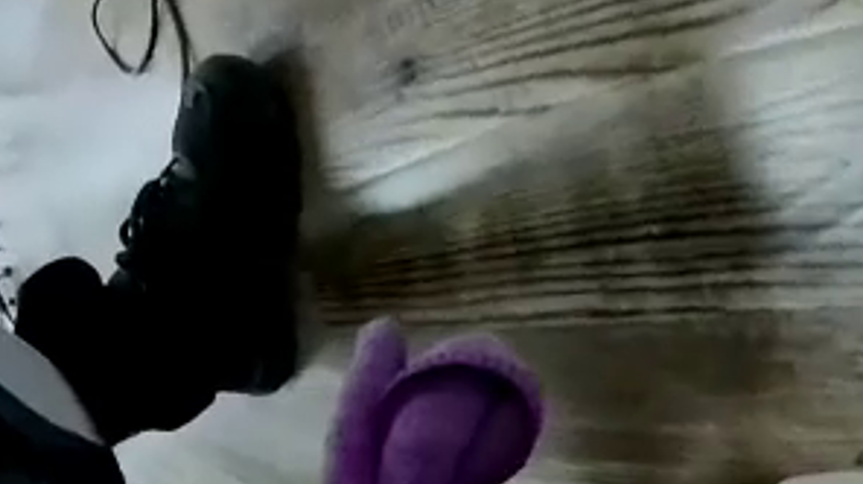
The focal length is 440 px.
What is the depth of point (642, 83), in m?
0.15
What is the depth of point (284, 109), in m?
0.28
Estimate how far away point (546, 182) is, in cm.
19.1
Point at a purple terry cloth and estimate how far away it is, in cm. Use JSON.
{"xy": [430, 432], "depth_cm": 10.1}
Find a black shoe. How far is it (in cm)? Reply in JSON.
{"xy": [211, 237], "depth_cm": 28.1}
